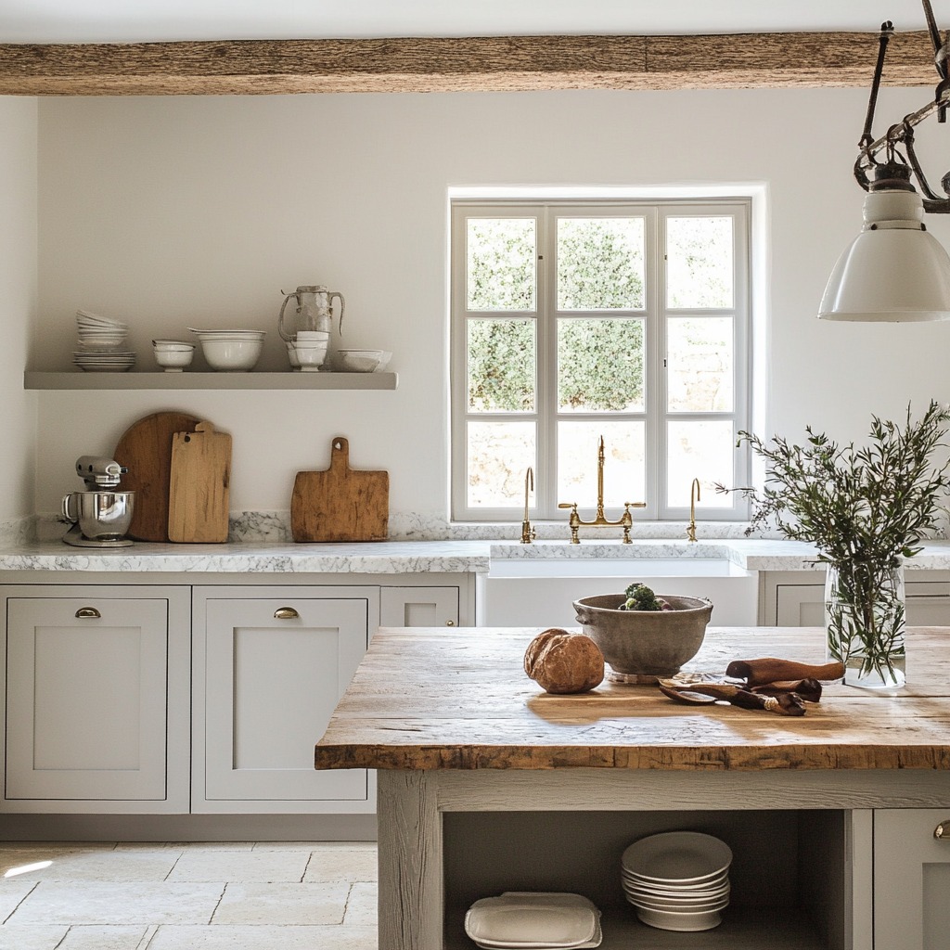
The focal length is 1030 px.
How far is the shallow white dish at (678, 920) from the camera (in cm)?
175.9
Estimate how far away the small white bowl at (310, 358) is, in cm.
389.1
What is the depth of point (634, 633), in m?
1.902
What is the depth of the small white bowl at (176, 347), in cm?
389.5
